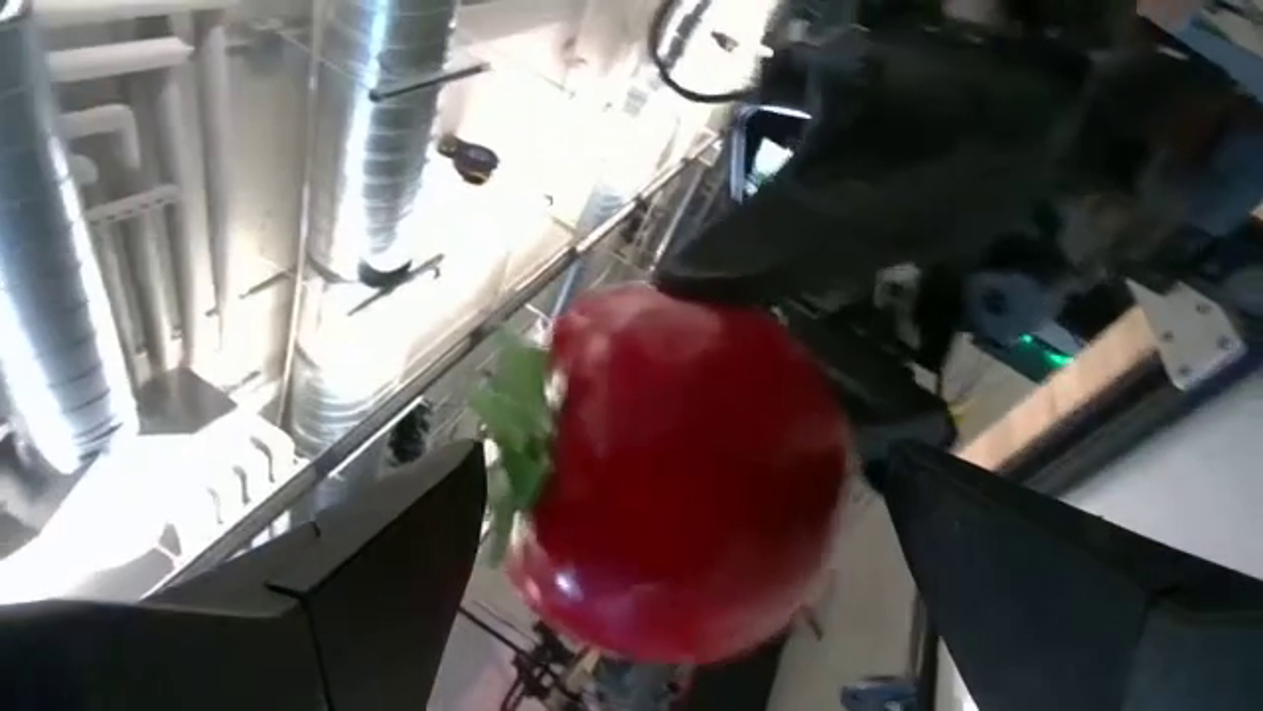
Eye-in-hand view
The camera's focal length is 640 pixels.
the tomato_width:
0.045 metres
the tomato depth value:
0.088 metres
